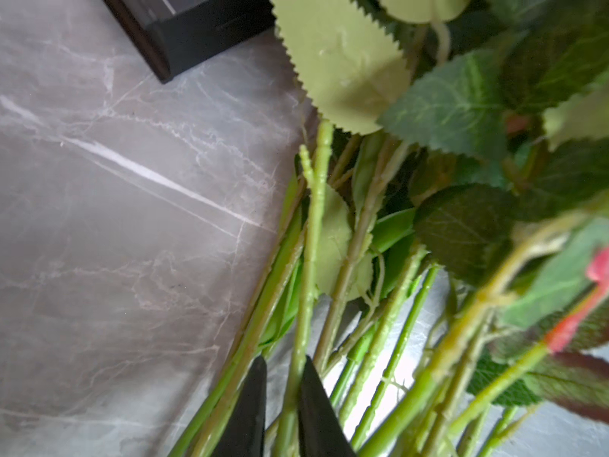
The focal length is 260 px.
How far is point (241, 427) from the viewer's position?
0.062m

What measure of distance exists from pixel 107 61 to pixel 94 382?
16.0 cm

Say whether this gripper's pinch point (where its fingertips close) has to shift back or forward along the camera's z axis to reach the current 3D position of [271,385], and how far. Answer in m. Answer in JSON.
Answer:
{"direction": "forward", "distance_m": 0.043}

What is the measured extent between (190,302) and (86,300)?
4.8 cm

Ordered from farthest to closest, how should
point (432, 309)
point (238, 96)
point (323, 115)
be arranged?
point (432, 309) > point (238, 96) > point (323, 115)

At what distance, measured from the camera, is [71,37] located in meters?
0.131

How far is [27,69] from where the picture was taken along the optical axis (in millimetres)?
123

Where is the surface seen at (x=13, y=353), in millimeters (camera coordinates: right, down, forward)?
(-132, 53, 106)

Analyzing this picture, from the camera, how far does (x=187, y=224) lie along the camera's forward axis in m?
0.137

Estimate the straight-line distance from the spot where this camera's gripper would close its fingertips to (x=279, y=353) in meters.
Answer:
0.049

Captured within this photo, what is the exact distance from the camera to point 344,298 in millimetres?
111

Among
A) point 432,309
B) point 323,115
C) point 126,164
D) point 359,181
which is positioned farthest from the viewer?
point 432,309

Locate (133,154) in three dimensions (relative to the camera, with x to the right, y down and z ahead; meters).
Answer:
(-0.095, -0.038, 0.133)

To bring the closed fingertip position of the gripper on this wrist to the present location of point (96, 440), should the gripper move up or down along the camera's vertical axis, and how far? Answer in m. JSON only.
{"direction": "down", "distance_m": 0.043}

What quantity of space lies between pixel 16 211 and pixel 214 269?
0.322ft

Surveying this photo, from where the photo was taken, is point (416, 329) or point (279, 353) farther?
point (416, 329)

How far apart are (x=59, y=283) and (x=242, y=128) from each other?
122mm

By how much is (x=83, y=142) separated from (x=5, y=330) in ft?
0.299

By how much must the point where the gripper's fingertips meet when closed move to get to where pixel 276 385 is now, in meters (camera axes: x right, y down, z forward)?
(-0.008, 0.031, 0.044)

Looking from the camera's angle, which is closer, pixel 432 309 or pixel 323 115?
pixel 323 115

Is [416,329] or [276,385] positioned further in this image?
[416,329]

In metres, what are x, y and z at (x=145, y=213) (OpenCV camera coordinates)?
(-0.086, -0.008, 0.131)

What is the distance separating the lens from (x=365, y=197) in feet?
0.361

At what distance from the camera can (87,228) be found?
0.122 meters

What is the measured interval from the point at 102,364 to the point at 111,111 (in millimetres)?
124

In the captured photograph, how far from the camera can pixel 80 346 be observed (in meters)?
0.115

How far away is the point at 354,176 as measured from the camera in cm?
11.2
